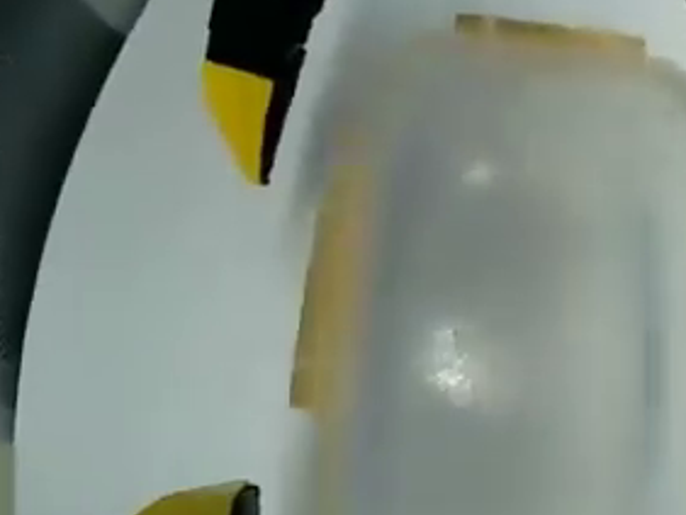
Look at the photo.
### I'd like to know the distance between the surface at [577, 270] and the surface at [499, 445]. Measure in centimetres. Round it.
7 centimetres

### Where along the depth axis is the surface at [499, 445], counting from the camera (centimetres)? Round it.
17 centimetres

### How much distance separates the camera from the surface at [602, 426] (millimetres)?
163 millimetres

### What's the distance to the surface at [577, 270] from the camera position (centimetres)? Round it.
18 centimetres

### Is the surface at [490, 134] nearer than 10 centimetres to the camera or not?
no

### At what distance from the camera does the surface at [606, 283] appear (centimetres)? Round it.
18 centimetres

